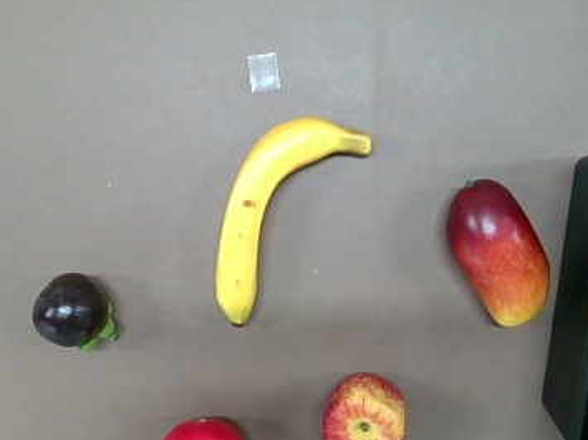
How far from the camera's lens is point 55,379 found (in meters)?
0.569

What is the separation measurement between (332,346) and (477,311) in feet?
0.422

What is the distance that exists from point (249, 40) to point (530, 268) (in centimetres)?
28.9

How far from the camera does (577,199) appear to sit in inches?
20.60

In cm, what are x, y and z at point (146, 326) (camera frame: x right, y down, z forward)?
(-13.2, 9.5, 56.3)

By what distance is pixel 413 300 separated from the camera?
21.75 inches

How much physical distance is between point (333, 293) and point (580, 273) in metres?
0.195

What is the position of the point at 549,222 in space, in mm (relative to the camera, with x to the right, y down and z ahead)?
(212, 3, 544)

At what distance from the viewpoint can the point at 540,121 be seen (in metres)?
0.539

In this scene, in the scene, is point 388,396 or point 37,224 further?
point 37,224

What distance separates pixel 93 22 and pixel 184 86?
92mm

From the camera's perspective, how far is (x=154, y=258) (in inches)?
21.97

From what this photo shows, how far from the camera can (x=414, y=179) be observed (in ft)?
1.790

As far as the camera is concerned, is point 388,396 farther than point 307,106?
No

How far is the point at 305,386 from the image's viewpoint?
561mm

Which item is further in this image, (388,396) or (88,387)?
(88,387)

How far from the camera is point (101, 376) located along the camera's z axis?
1.862 ft

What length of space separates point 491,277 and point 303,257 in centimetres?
15.4

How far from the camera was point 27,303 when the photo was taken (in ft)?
1.853

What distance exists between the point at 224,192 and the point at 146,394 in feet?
0.645

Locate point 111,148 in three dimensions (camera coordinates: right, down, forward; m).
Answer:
(-0.156, -0.061, 0.552)
